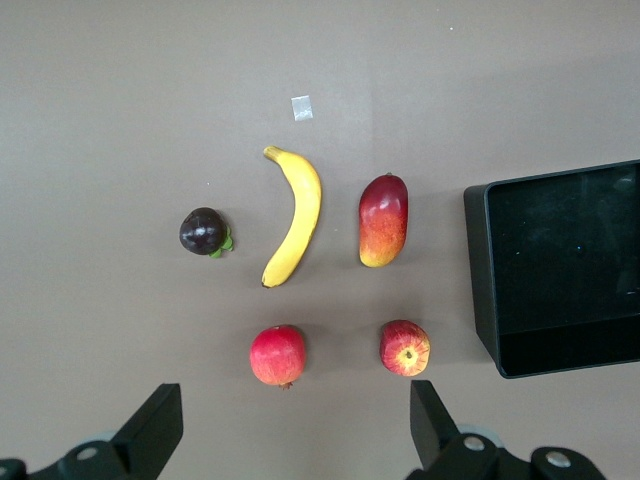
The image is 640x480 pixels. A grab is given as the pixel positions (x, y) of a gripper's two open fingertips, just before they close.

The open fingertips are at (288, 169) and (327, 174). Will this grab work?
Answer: No

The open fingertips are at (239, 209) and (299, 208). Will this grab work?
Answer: No

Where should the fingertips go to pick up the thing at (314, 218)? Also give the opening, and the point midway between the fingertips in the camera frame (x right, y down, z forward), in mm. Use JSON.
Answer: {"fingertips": [[285, 218], [327, 219]], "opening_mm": 57, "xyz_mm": [-23, -35, 529]}

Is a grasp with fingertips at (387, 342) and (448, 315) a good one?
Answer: No

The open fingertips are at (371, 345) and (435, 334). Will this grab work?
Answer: Yes

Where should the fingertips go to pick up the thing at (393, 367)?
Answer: [[372, 357], [433, 333]]

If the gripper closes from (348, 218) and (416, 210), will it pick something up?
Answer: Yes

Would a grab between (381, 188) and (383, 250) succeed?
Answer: No

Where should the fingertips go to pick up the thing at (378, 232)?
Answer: [[351, 220], [413, 218]]

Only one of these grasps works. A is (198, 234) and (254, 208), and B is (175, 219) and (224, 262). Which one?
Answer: B

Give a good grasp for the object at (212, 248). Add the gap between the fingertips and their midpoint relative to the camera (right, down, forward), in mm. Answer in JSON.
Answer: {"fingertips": [[191, 203], [221, 259]], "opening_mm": 84, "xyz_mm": [-155, -17, 517]}

